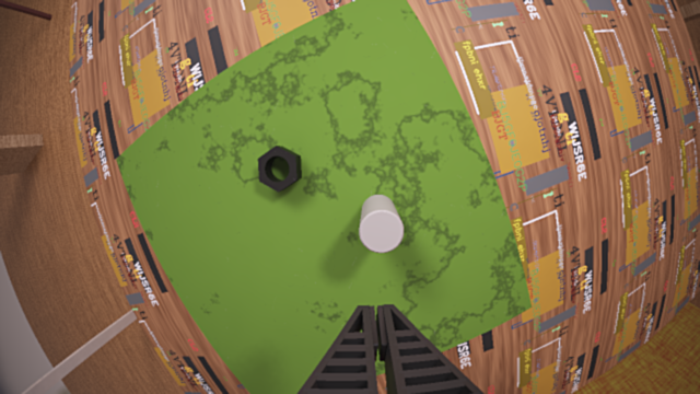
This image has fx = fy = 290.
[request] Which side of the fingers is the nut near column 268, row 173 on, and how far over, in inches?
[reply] Left by 3 inches
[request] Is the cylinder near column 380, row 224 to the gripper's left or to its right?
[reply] Right
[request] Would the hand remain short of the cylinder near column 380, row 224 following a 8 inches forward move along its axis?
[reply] No
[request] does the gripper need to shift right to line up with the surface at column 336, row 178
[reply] No
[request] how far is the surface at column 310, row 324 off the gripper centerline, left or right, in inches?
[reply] Left by 2 inches
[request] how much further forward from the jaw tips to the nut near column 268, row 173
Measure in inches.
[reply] 7 inches
